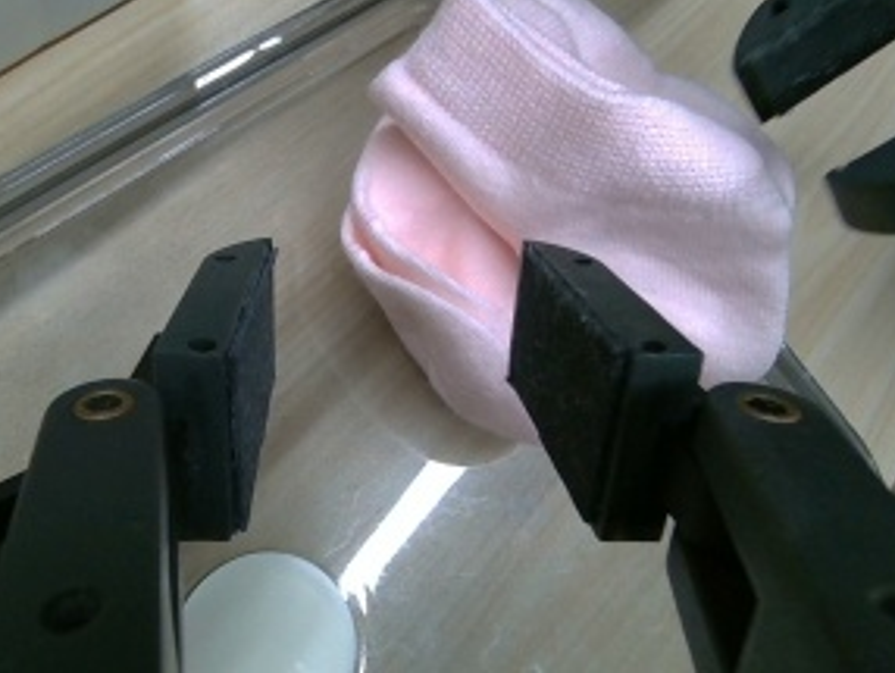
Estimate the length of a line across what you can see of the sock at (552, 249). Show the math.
True span ≈ 7.8 cm
Edges: (443, 400), (677, 78)
Span in pixels = sqrt((677 - 443)^2 + (400 - 78)^2) = 398 px
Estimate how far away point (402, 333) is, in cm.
14.5
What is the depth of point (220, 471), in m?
0.071
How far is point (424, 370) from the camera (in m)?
0.154
